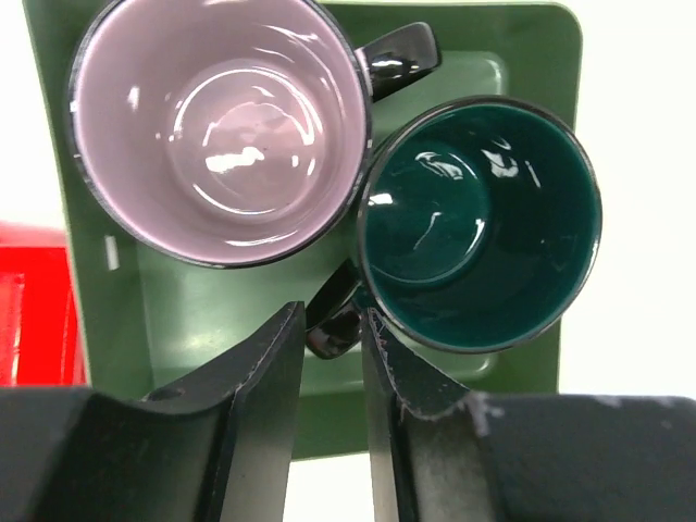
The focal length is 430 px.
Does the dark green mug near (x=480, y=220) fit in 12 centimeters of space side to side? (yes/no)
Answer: yes
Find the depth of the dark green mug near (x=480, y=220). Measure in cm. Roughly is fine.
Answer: roughly 21 centimeters
